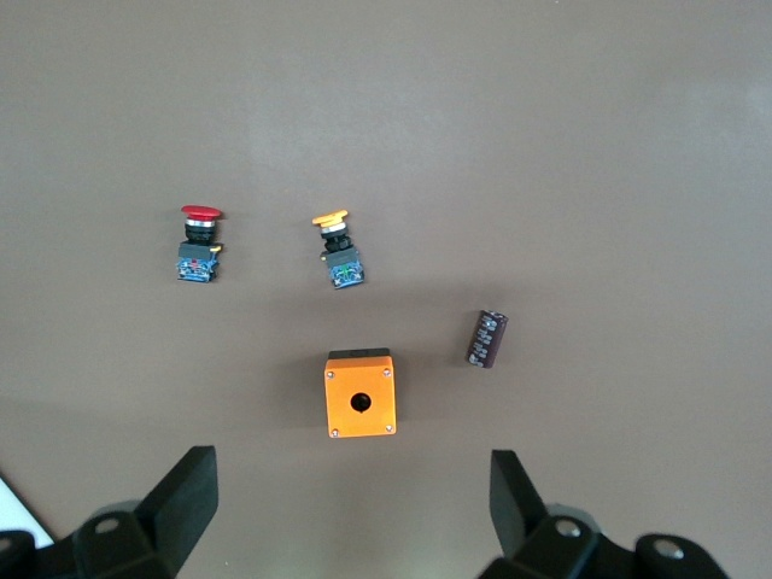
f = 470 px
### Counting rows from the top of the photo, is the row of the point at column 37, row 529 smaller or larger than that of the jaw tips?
Larger.

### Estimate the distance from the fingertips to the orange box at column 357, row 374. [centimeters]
32.9cm.

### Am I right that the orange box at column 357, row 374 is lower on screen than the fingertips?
No.

